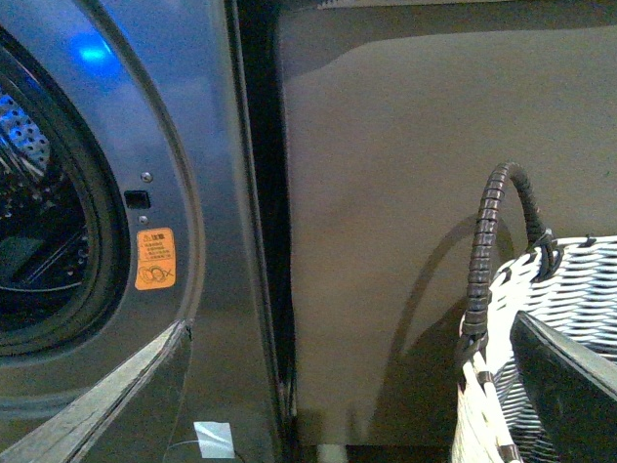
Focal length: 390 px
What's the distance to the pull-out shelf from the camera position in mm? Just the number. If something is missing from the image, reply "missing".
missing
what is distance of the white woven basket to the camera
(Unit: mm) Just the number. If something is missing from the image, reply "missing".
339
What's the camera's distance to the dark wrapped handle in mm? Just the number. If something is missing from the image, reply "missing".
202
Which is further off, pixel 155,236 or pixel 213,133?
pixel 155,236
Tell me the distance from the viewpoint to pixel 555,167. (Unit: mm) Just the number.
292
